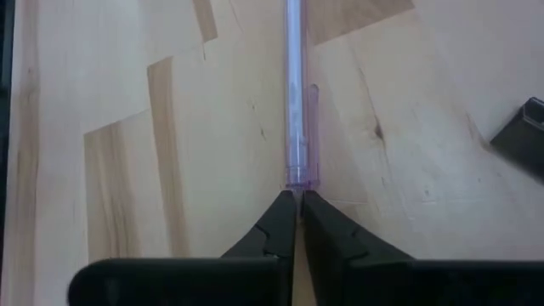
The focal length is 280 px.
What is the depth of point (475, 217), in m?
0.08
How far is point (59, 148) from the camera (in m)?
0.11
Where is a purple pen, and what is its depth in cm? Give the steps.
Location: (301, 94)
Endpoints: (286, 95), (317, 95)
Apparent span = 317 - 286 = 31 px
Actual span: about 1.2 cm
Distance = focal length * actual span / apparent span = 280 * 1.2 / 31 = 10.8 cm
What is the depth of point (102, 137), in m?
0.11
